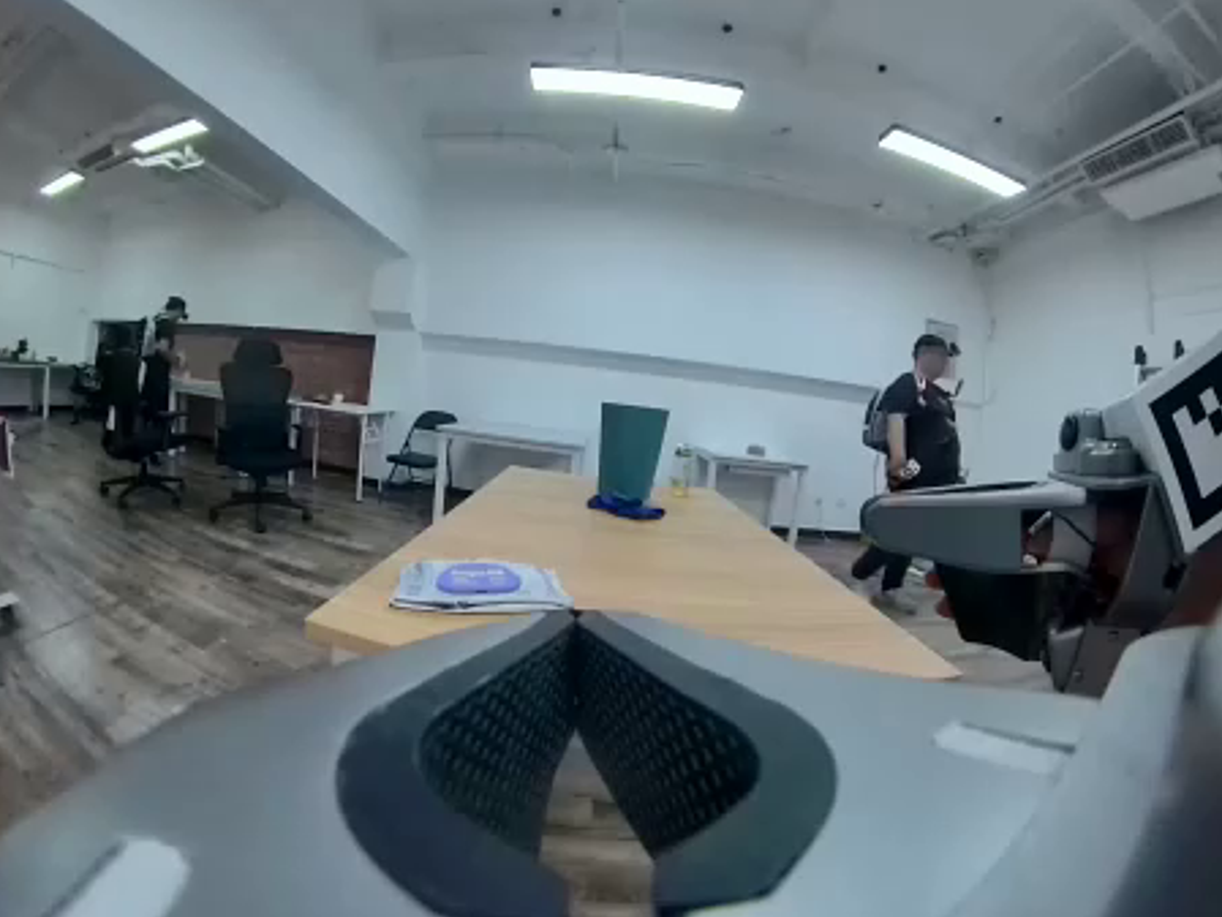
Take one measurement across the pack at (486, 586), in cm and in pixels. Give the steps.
True size ≈ 22.0 cm
Edges: (395, 586), (562, 586)
Size in pixels = 562 − 395 = 167 px
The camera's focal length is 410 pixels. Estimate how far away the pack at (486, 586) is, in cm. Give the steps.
Distance from the camera = focal length × true size ÷ size in pixels = 410 × 22.0 ÷ 167 = 54.0 cm
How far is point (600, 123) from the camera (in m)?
2.963
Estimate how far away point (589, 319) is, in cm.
345.5
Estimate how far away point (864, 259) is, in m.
3.269
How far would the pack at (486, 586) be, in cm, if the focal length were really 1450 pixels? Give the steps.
Distance from the camera = focal length × true size ÷ size in pixels = 1450 × 22.0 ÷ 167 = 191.0 cm
